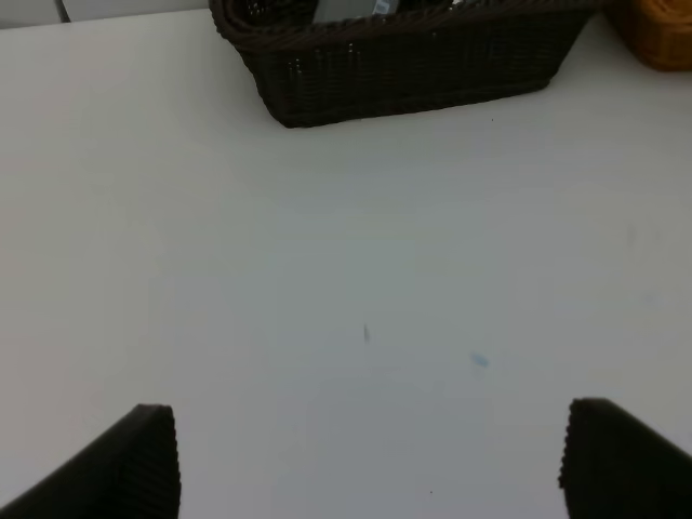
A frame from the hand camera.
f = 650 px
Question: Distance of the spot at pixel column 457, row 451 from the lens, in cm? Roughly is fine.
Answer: 39

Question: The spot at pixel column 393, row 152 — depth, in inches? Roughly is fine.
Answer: 22

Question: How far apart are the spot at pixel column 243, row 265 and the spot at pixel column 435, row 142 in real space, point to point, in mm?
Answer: 201

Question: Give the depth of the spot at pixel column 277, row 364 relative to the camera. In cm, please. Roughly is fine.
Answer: 42

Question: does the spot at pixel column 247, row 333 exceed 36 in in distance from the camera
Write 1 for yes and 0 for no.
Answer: 0

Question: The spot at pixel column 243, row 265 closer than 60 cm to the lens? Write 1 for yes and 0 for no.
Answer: 1

